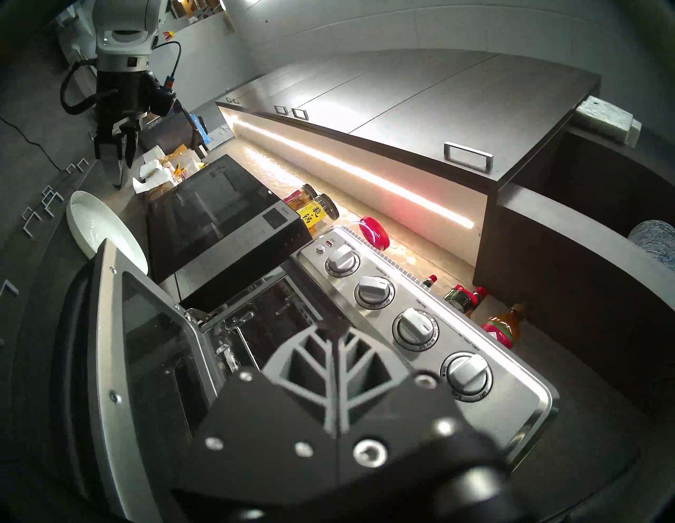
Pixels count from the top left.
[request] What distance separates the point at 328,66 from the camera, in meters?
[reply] 1.480
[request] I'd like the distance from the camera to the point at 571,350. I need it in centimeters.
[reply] 48.8
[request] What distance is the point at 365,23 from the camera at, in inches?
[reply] 82.5
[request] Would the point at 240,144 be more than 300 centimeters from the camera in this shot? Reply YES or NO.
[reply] NO
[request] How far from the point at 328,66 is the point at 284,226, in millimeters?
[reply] 1524
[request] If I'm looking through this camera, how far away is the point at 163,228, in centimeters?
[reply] 59.5
